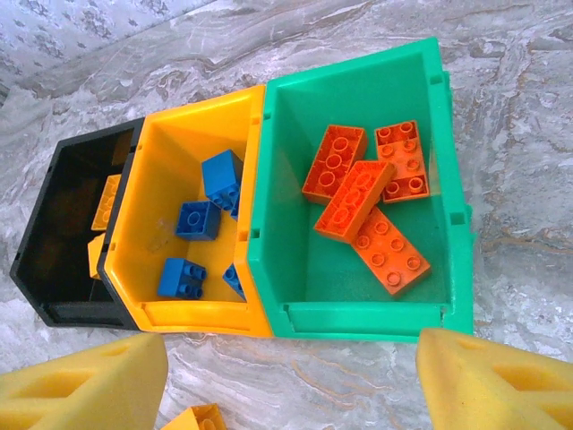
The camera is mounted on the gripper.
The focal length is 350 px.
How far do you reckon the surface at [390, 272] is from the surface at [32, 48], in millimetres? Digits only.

701

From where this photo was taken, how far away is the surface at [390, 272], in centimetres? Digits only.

22.6

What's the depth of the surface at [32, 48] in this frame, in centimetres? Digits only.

59.2

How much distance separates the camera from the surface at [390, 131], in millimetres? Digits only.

265

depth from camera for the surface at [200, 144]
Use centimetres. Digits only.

32.6

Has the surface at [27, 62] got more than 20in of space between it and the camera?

yes

